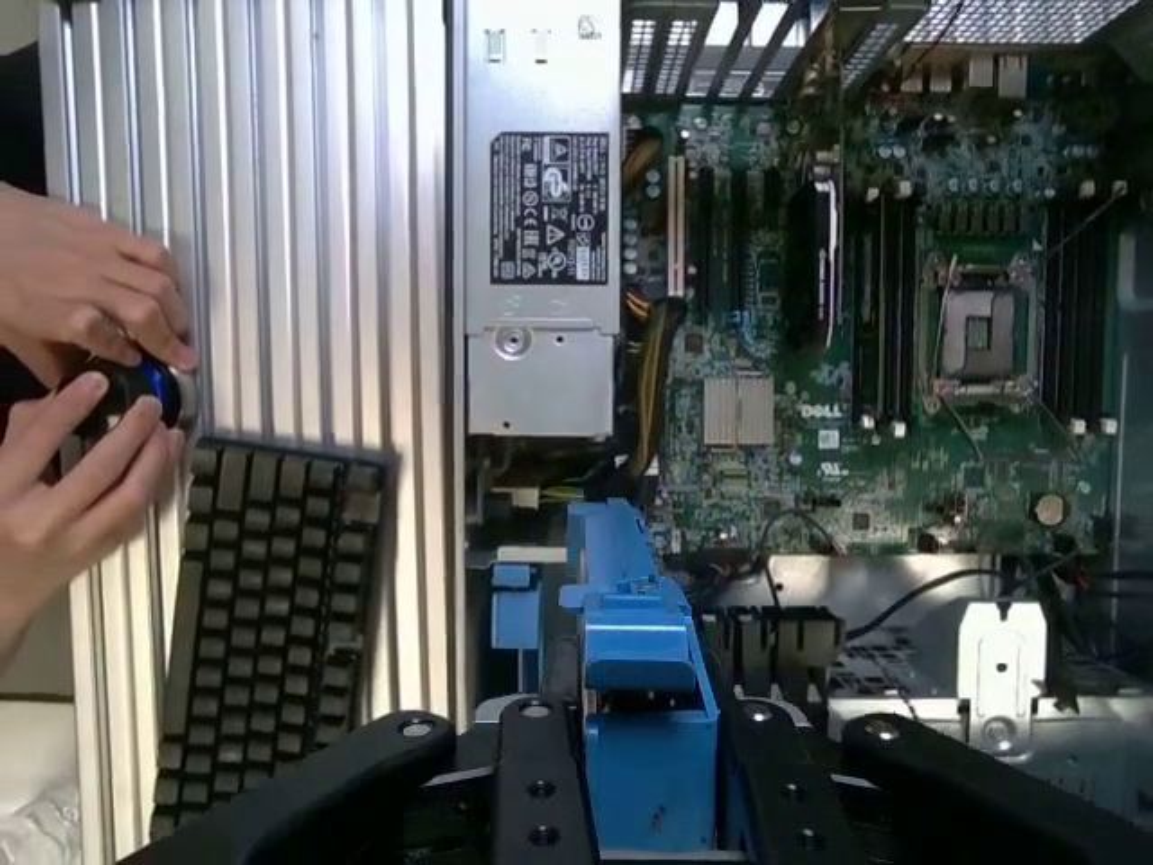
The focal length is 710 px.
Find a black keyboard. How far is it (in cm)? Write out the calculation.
Location: (281, 530)
Edge pixels: (173, 637), (361, 659)
Size in pixels = √((361 − 173)² + (659 − 637)²) = 189 px
Actual size ≈ 12.0 cm
Depth = focal length × actual size ÷ size in pixels = 710 × 12.0 ÷ 189 = 45.1 cm
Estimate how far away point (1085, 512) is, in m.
0.462
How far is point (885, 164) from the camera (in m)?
0.447
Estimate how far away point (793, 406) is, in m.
0.457
